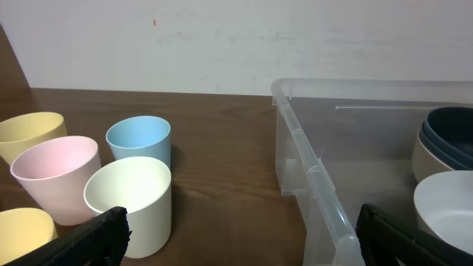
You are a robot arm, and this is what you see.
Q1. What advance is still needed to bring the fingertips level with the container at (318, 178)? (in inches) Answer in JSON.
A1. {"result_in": 2.5}

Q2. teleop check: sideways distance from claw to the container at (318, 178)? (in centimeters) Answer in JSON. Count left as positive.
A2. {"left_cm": -5.6}

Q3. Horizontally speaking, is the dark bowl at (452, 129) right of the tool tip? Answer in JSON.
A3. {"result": true}

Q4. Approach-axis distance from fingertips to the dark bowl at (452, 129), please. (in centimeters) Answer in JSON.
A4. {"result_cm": 24.6}

